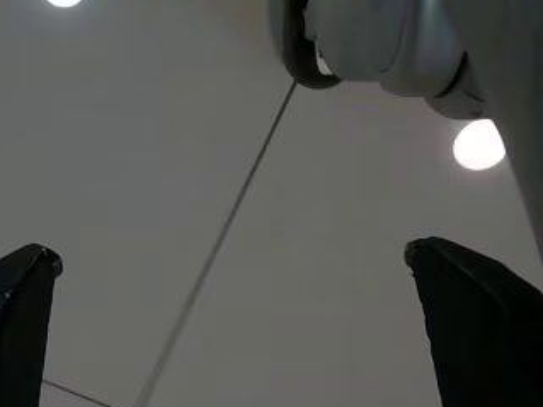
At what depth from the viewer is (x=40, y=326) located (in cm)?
9.6

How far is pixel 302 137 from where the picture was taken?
61.3cm

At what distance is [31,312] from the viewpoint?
9.0 centimetres

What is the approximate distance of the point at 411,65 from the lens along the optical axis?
0.213 metres

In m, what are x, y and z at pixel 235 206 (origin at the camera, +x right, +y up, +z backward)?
(-0.034, -0.003, -0.641)

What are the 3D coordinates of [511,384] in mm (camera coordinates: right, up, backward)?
(27, -21, -85)

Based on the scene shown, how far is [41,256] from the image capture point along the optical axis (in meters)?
0.099

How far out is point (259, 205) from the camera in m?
0.639

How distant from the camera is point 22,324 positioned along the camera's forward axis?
0.086 m

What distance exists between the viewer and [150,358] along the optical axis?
2.303 feet

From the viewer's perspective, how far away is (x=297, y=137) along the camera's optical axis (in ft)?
2.011
